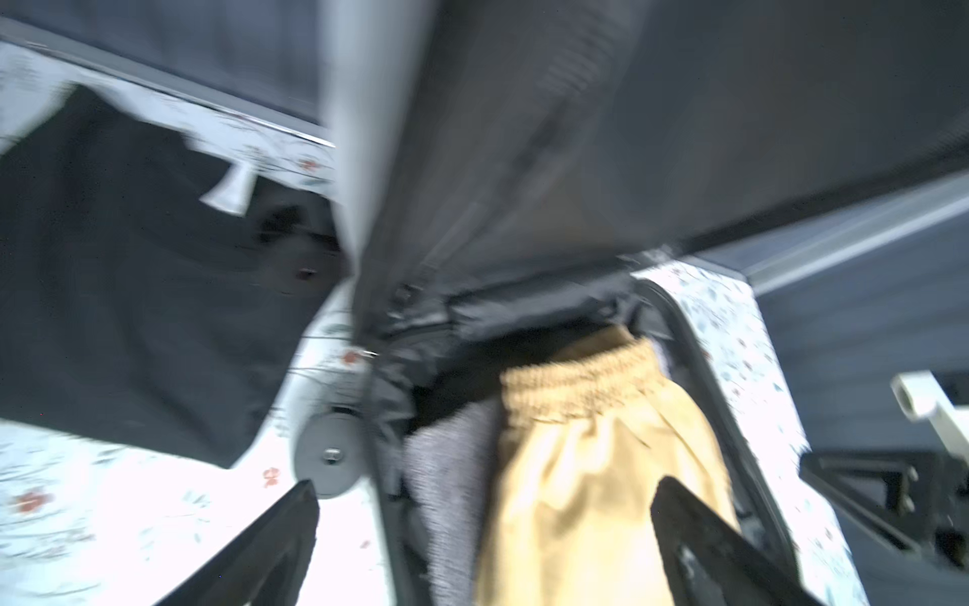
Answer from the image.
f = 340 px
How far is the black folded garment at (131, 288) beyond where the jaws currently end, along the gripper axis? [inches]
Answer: 6.8 inches
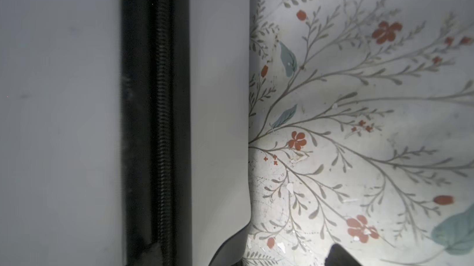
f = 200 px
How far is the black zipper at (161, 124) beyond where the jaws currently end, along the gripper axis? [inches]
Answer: 1.2 inches
